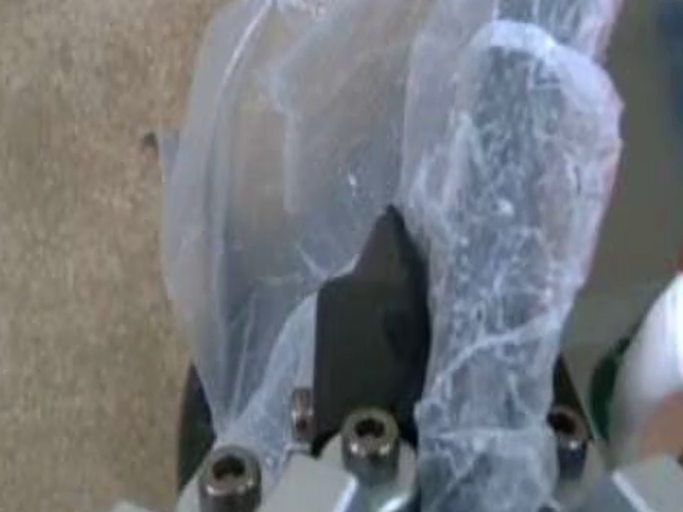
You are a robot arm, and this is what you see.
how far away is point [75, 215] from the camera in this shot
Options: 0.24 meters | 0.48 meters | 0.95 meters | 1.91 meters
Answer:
0.48 meters
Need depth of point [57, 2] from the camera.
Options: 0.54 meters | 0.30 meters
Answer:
0.54 meters
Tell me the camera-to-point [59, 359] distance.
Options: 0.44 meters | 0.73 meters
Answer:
0.44 meters
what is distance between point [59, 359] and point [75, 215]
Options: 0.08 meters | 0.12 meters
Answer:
0.08 meters
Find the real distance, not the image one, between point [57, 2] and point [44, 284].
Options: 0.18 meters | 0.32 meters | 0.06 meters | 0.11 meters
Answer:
0.18 meters
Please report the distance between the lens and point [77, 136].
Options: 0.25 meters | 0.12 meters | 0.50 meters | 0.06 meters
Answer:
0.50 meters
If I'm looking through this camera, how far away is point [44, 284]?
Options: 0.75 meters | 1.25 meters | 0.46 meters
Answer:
0.46 meters
